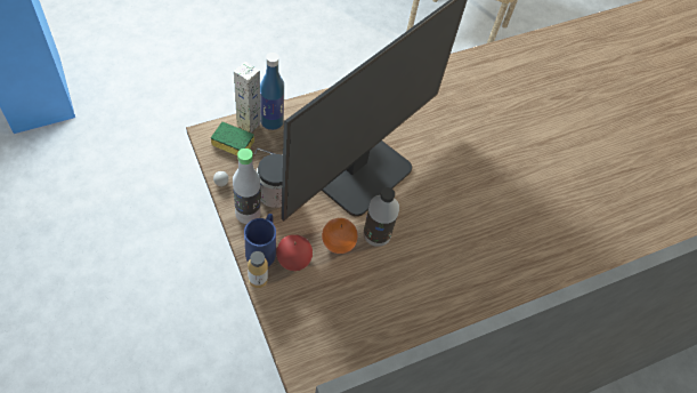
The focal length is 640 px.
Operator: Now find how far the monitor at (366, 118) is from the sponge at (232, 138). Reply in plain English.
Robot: The straight-line distance between the sponge at (232, 138) and the monitor at (366, 118) is 0.38 m.
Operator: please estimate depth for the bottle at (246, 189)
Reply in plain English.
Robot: The bottle at (246, 189) lies at roughly 1.36 m from the camera.
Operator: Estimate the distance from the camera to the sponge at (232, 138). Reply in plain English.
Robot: From the viewpoint of this photo, the sponge at (232, 138) is 1.57 m away.
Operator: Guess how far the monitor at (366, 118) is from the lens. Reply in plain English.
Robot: The monitor at (366, 118) is at a depth of 1.38 m.
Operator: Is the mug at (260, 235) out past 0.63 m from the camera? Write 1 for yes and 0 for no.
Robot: 1
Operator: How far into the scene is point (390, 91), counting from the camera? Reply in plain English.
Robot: Looking through the camera, point (390, 91) is about 1.39 m away.
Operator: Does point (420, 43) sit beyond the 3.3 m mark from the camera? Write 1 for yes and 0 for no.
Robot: 0
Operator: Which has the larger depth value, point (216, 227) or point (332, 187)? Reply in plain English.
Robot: Between point (216, 227) and point (332, 187), the greater distance from the camera belongs to point (216, 227).
